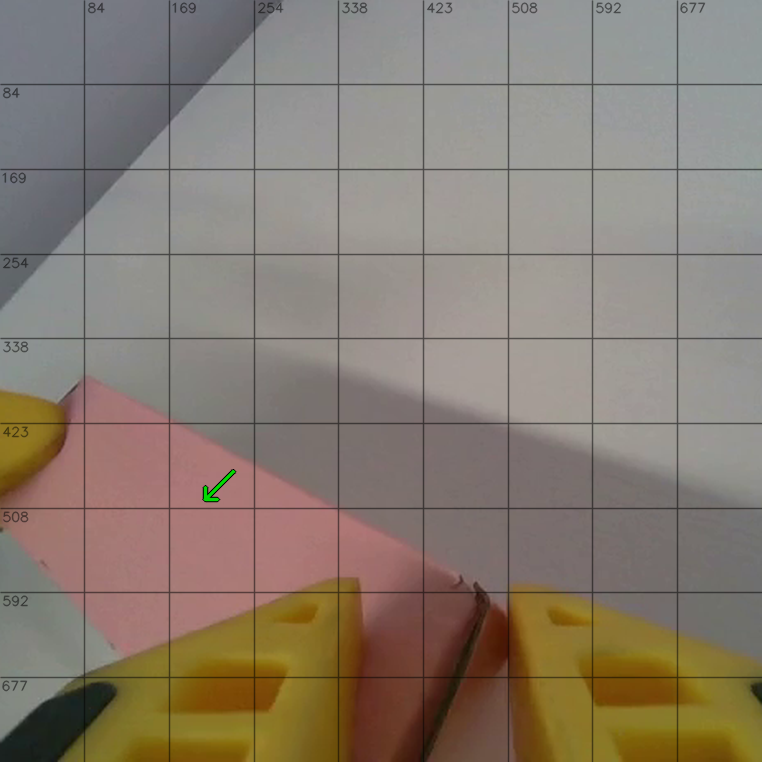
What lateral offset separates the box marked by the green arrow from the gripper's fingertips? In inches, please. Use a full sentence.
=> The left/right displacement of the box marked by the green arrow relative to the tool tip is 1.9 inches to the left.
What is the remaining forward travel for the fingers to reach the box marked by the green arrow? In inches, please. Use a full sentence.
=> The remaining forward travel before the fingers are even with the box marked by the green arrow is 1.5 inches.
